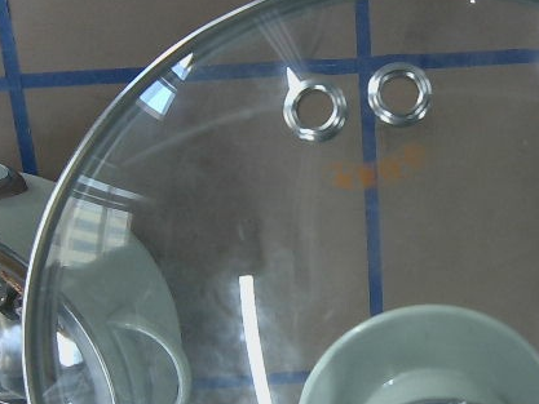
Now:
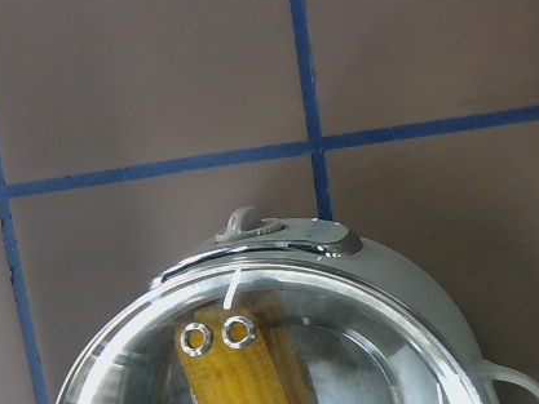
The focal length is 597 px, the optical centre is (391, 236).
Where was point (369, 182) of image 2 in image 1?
[70, 125]
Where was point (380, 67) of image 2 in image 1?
[78, 7]
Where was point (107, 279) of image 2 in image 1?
out of view
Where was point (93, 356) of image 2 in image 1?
out of view
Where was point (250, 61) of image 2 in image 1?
out of view
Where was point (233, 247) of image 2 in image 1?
out of view
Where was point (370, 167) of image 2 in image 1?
[71, 109]
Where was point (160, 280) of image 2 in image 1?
out of view
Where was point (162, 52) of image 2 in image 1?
out of view
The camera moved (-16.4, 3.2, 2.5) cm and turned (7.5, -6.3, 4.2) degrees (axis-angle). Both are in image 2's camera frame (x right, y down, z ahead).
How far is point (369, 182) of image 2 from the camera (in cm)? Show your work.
Same point in image 1: (70, 125)
Lens distortion: small
Without the rotation = (70, 125) rotated by (-7.5, 6.3, -4.2) degrees = (150, 228)
Disparity in x = 150 - 369 = -219 px
Pixels from centre = 150 - 391 = -241 px
Depth = (focal length × move right - pixels from centre × move ahead) / disparity = (597 × (-16.4) - (-241) × 2.5) / (-219) = (-9790.8 - (-602.5)) / (-219) = -9188.3 / (-219) = 42.0 cm
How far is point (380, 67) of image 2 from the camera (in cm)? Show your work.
Same point in image 1: (78, 7)
Lens distortion: small
Without the rotation = (78, 7) rotated by (-7.5, 6.3, -4.2) degrees = (155, 121)
Disparity in x = 155 - 380 = -225 px
Pixels from centre = 155 - 391 = -236 px
Depth = (focal length × move right - pixels from centre × move ahead) / disparity = (597 × (-16.4) - (-236) × 2.5) / (-225) = (-9790.8 - (-590)) / (-225) = -9200.8 / (-225) = 40.9 cm
